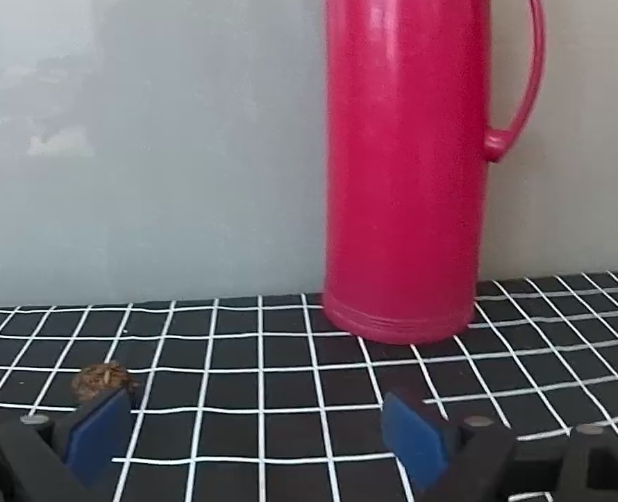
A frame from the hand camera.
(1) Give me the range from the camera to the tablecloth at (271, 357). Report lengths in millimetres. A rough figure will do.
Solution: 381 millimetres
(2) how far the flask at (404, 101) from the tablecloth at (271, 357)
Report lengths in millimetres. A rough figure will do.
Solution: 211 millimetres
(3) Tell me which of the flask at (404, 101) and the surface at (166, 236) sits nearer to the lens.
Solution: the flask at (404, 101)
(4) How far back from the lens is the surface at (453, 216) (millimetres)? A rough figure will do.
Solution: 379 millimetres
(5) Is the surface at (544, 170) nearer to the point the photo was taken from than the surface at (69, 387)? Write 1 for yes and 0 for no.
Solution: 0
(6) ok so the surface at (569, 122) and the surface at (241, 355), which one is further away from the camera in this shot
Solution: the surface at (569, 122)
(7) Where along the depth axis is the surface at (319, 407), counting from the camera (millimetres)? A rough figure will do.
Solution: 328 millimetres
